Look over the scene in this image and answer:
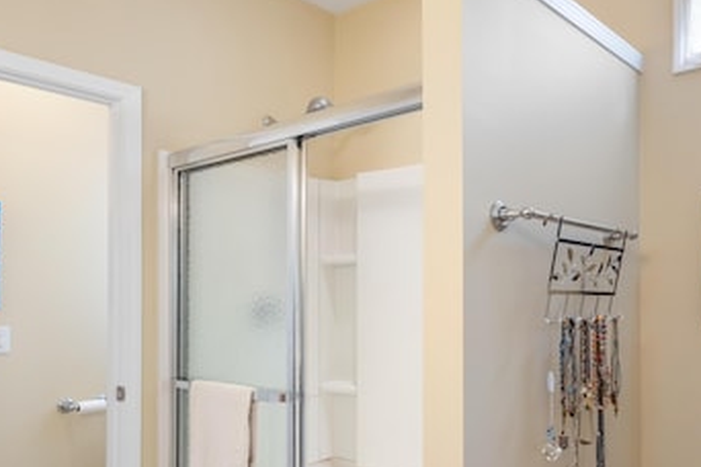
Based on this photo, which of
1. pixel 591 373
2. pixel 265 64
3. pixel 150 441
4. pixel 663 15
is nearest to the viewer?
pixel 591 373

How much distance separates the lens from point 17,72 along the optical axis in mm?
2380

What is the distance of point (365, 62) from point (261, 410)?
1899 millimetres

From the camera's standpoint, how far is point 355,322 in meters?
2.81

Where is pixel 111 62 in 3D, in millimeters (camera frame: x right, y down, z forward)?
(-873, -634, 2600)

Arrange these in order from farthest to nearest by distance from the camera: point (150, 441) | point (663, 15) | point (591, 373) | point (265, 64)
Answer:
point (265, 64) → point (150, 441) → point (663, 15) → point (591, 373)

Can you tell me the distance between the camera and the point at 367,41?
10.7ft

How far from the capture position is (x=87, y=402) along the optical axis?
3.38 metres

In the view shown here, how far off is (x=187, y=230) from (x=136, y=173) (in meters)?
0.28

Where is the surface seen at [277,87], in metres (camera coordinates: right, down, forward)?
(-0.32, -0.70, 3.14)

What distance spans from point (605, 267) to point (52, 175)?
282 cm

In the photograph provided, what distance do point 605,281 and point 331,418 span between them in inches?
61.0

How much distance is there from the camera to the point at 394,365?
2619 mm

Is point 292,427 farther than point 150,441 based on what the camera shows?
No

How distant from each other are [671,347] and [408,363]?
3.60 ft

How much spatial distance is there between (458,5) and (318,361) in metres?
1.87

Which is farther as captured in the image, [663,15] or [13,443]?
[13,443]

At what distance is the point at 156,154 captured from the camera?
2.65 metres

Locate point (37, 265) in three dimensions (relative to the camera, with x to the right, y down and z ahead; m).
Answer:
(-1.51, 0.18, 3.36)

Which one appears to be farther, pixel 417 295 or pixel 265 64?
pixel 265 64

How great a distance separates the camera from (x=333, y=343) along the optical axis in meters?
2.88

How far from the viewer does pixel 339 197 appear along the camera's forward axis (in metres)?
3.00

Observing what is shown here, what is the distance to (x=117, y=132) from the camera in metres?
2.59
